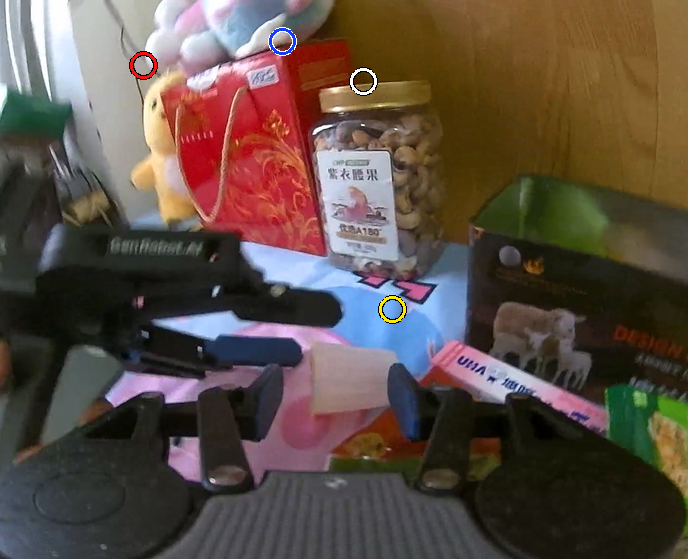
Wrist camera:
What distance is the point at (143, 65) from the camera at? 544 mm.
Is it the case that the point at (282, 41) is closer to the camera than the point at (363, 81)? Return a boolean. True
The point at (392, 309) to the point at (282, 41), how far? 237 mm.
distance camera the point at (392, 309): 252 mm.
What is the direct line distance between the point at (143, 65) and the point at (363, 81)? 506 mm.
